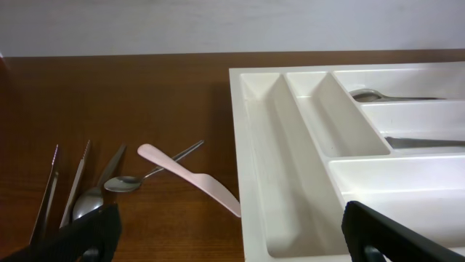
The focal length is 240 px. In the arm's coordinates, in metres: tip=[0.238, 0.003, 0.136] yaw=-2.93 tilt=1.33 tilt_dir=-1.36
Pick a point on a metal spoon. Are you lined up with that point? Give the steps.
Metal spoon: at (121, 184)
Where the gripper would land if it went straight down: below the picture
Offset right in the picture: about -0.132 m
Offset up in the picture: about 0.123 m
Picture right, in the arm's axes = (cos(yaw), sin(yaw)) = (cos(-2.93), sin(-2.93)) = (-0.978, -0.210)
Picture up, in the arm's axes = (-sin(yaw), cos(yaw)) = (0.210, -0.978)
Move = offset right * picture right + offset up * picture up = -0.132 * (-0.978, -0.210) + 0.123 * (0.210, -0.978) = (0.155, -0.093) m
New position = tip + move = (0.238, 0.003) + (0.155, -0.093) = (0.393, -0.090) m
Length of the move = sqrt(0.155^2 + (-0.093)^2) = 0.181 m
Lined up (within 0.02 m)? 0.181 >= 0.02, so no
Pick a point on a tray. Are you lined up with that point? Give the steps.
Tray: at (318, 160)
Where the gripper would land if it went straight down: below the picture
Offset right in the picture: about 0.094 m
Offset up in the picture: about 0.128 m
Picture right, in the arm's axes = (cos(yaw), sin(yaw)) = (cos(-2.93), sin(-2.93)) = (-0.978, -0.210)
Picture up, in the arm's axes = (-sin(yaw), cos(yaw)) = (0.210, -0.978)
Move = offset right * picture right + offset up * picture up = 0.094 * (-0.978, -0.210) + 0.128 * (0.210, -0.978) = (-0.065, -0.145) m
New position = tip + move = (0.238, 0.003) + (-0.065, -0.145) = (0.173, -0.142) m
Length of the move = sqrt((-0.065)^2 + (-0.145)^2) = 0.159 m
Lined up (within 0.02 m)? 0.159 >= 0.02, so no
